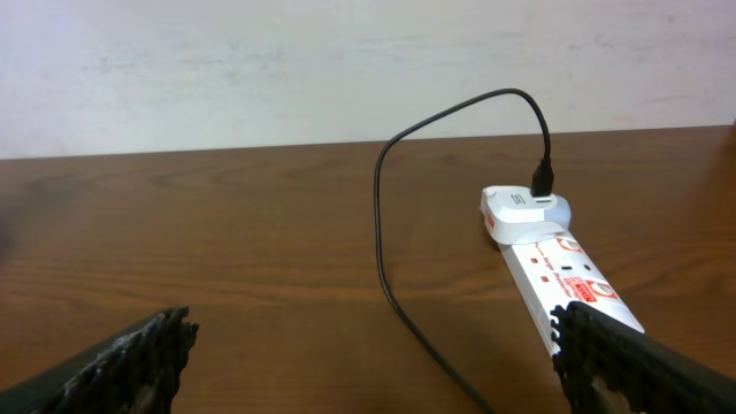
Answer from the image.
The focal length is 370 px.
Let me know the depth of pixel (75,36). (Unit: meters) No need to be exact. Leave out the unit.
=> 0.54
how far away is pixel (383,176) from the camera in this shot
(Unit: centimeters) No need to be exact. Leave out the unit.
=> 52
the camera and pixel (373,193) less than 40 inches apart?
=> Yep
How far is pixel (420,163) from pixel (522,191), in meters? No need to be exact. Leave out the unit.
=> 0.21
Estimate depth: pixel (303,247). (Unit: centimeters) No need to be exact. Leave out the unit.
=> 39
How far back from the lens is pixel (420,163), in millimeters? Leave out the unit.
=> 541
